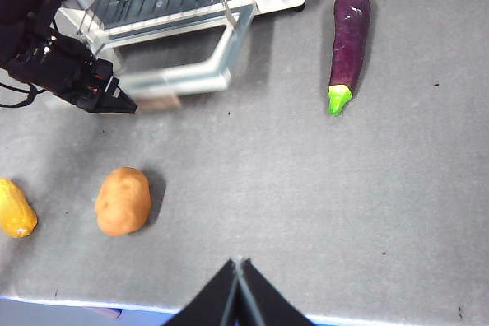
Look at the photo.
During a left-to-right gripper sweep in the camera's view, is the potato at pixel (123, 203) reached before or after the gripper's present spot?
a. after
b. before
b
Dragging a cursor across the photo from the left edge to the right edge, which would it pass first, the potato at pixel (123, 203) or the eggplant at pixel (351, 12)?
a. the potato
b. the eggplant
a
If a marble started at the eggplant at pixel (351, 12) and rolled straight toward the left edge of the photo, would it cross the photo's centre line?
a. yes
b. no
a
